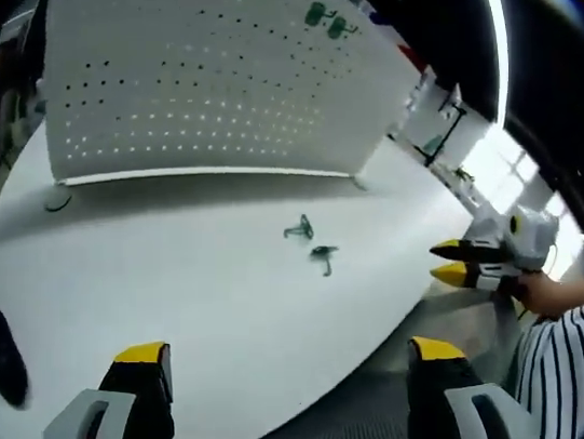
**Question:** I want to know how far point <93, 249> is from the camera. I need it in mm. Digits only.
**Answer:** 191

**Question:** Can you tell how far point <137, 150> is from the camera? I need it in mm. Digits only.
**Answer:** 273

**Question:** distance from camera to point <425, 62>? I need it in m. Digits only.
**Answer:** 3.075

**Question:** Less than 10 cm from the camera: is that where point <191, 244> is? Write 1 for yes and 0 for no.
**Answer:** 0

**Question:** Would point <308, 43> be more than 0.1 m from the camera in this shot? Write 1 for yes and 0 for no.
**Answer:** 1

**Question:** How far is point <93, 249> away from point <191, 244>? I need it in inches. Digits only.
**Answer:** 5.1

